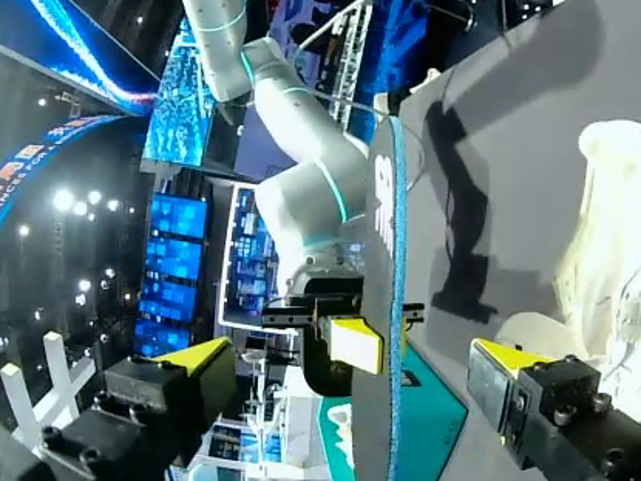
> Give me the range from the camera to the spot at pixel x=266, y=466. Roughly is fine. Spell it out.
four hundred forty-eight centimetres
> What's the depth of the insole at x=385, y=324 in this frame? Roughly is fine. Spell it out.
sixteen centimetres
> Estimate depth: the spot at pixel x=399, y=2. Roughly is fine. Spell it out.
two hundred four centimetres
> Is the camera closer to the spot at pixel x=238, y=319 than to the spot at pixel x=405, y=361? True or false?
false
> Which object, the spot at pixel x=271, y=478 or the spot at pixel x=512, y=359, has more distance to the camera?
the spot at pixel x=271, y=478
> Find the distance between the spot at pixel x=600, y=17 and the camera. Roughly is fine. Spell it out.
twenty-one centimetres
> Any idea how far the spot at pixel x=238, y=319 is from the insole at x=385, y=324? Roughly is fine. Spell it out.
six hundred ninety-one centimetres
